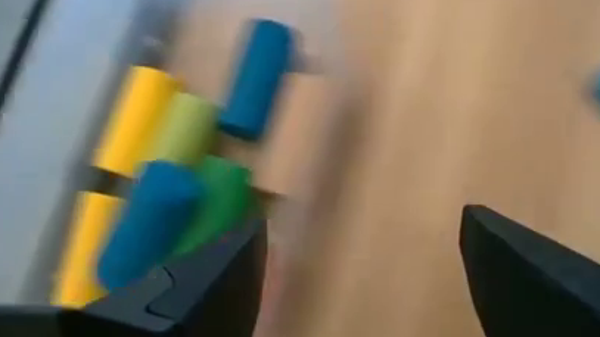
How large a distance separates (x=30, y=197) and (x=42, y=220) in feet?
0.055

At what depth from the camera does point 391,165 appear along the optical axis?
24.5 cm

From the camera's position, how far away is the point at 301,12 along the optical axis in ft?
0.754

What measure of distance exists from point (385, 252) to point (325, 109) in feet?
0.250

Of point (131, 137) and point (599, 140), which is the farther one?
point (131, 137)

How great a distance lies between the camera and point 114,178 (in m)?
0.269

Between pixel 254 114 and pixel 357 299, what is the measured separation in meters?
0.105

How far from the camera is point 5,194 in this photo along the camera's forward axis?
0.764 feet

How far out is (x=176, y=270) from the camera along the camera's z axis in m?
0.073

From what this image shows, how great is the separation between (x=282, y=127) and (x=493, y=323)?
165mm

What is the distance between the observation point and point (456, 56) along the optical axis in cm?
24.9

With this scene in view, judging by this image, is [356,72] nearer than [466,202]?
No

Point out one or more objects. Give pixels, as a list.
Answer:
- clear bin (121, 69)

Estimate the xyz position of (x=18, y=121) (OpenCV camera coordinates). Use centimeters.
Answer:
(-13.8, -2.3, 23.2)

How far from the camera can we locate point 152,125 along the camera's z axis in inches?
10.14

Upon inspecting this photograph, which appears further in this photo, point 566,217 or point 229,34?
point 229,34

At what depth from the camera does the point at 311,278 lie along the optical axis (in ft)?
0.801

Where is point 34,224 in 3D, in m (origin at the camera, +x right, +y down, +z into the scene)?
(-0.141, 0.030, 0.255)
